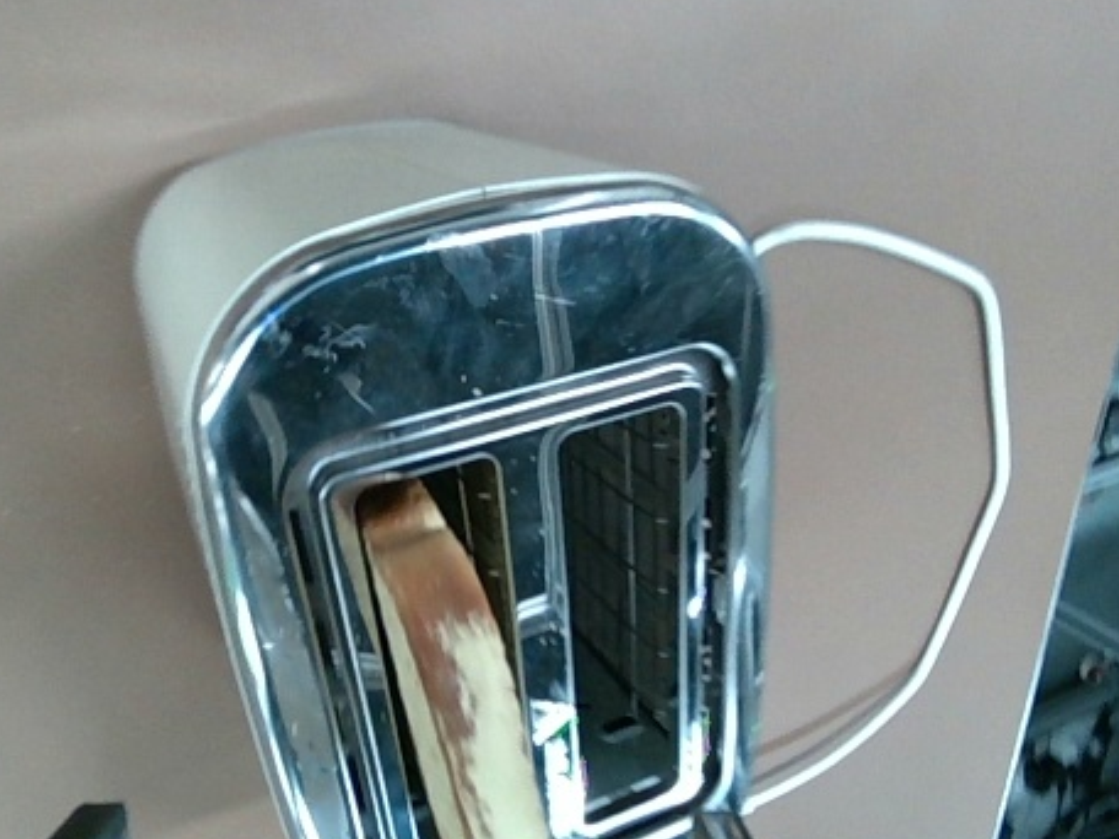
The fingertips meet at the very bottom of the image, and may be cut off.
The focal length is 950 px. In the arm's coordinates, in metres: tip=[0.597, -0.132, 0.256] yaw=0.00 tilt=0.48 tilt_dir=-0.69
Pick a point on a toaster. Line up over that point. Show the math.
Toaster: at (516, 327)
Spot straight below the gripper: (316, 620)
Offset right in the image ≈ 0.050 m
Offset up in the image ≈ 0.067 m
Image right, in the arm's axes = (cos(yaw), sin(yaw)) = (cos(0.00), sin(0.00)) = (1.000, 0.000)
Image up, in the arm's axes = (-sin(yaw), cos(yaw)) = (0.000, 1.000)
Move = offset right × image right + offset up × image up = 0.050 × (1.000, 0.000) + 0.067 × (0.000, 1.000) = (0.050, 0.067) m
Goal = tip + move = (0.597, -0.132) + (0.050, 0.067) = (0.647, -0.065) m
Distance to move = √(0.050² + 0.067²) = 0.084 m
Lined up to begin with (within 0.02 m)? 0.084 ≥ 0.02, so no
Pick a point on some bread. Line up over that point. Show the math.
Bread: at (440, 634)
Spot straight below the gripper: (316, 620)
Offset right in the image ≈ 0.018 m
Offset up in the image ≈ 0.013 m
Image right, in the arm's axes = (cos(yaw), sin(yaw)) = (cos(0.00), sin(0.00)) = (1.000, 0.000)
Image up, in the arm's axes = (-sin(yaw), cos(yaw)) = (0.000, 1.000)
Move = offset right × image right + offset up × image up = 0.018 × (1.000, 0.000) + 0.013 × (0.000, 1.000) = (0.018, 0.013) m
Goal = tip + move = (0.597, -0.132) + (0.018, 0.013) = (0.615, -0.119) m
Distance to move = √(0.018² + 0.013²) = 0.022 m
Lined up to begin with (within 0.02 m)? 0.022 ≥ 0.02, so no
